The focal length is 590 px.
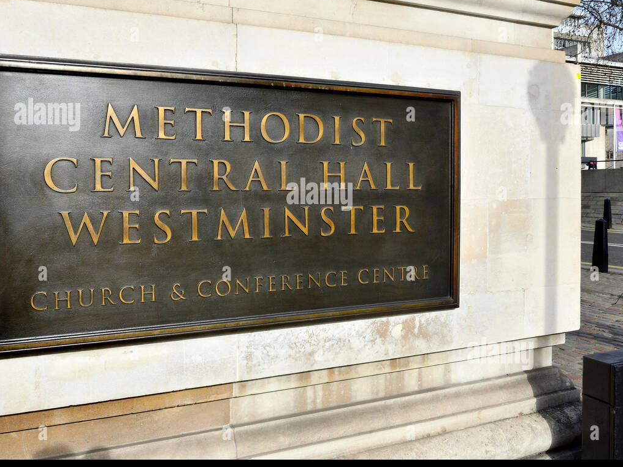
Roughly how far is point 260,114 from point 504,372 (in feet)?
8.77

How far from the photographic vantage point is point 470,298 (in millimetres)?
4181

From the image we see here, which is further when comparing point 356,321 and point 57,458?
point 356,321

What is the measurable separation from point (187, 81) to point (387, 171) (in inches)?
55.1

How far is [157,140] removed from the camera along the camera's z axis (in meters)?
3.18

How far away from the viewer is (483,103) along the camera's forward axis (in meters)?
4.16

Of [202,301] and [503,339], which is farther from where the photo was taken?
[503,339]

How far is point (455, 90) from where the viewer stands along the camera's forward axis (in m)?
4.03

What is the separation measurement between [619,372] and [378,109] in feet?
7.48

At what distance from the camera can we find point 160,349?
322 cm

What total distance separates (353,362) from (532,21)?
9.43 feet

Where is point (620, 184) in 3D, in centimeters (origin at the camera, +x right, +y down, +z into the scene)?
(1598, -252, 3012)

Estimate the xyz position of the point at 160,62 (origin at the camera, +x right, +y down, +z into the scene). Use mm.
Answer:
(-814, -921, 3160)

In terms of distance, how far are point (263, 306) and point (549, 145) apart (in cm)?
257

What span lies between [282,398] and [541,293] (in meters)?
2.20

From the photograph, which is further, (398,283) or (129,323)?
(398,283)

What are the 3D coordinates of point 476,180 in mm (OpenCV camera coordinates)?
(1172, -378, 4154)

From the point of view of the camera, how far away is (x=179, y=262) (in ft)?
10.7

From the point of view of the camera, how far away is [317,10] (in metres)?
3.64

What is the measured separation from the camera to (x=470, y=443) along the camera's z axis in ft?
13.0
